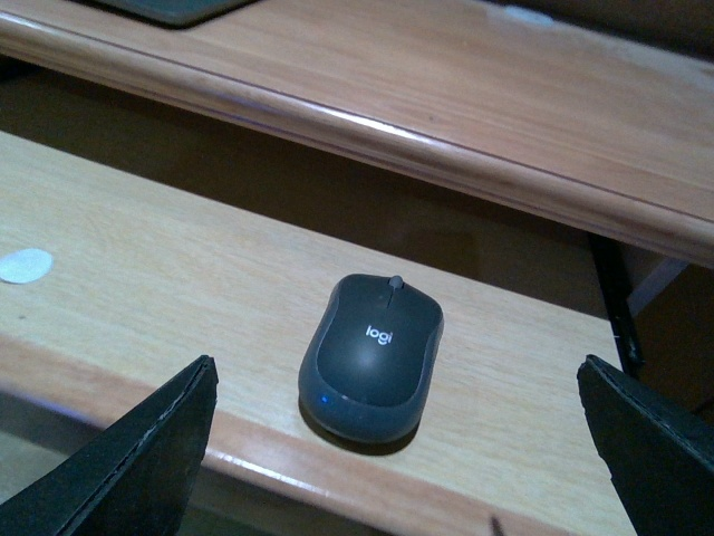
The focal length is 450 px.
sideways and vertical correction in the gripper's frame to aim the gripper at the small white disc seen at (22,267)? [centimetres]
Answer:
left by 18 centimetres and down by 4 centimetres
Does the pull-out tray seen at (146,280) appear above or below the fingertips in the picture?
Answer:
above
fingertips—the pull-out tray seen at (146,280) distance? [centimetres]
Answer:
18 centimetres
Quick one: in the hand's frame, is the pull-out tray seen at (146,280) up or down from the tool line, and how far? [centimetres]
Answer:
down by 5 centimetres
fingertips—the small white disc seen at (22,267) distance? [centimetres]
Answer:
22 centimetres
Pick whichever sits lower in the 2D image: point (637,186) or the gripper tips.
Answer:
the gripper tips
